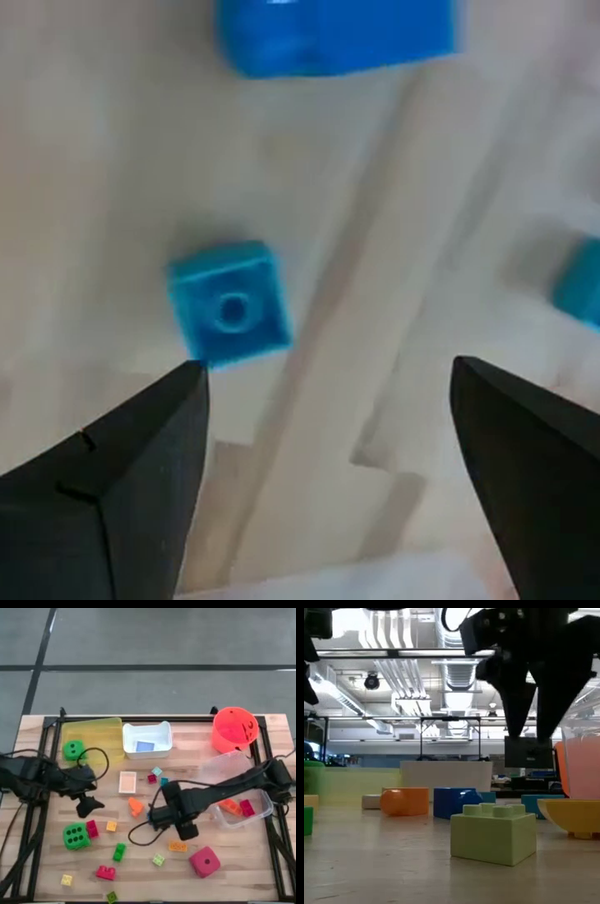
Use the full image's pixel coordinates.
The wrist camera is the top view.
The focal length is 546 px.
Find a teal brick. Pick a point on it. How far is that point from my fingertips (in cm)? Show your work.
Where the fingertips would meet: pixel (344, 389), depth ~ 10.9 cm
Teal brick: pixel (232, 305), depth ~ 16.7 cm
Ahead = object depth - fingertip depth = 16.7 - 10.9 = 5.8 cm
Right of the fingertips ~ -2.9 cm
Down from the fingertips ~ -1.6 cm
Distance = sqrt(ahead**2 + right**2 + down**2) = sqrt(5.8**2 + (-2.9)**2 + (-1.6)**2) = 6.7 cm
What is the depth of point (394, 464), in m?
0.23
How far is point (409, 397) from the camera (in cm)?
22.2
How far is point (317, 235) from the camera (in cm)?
18.8
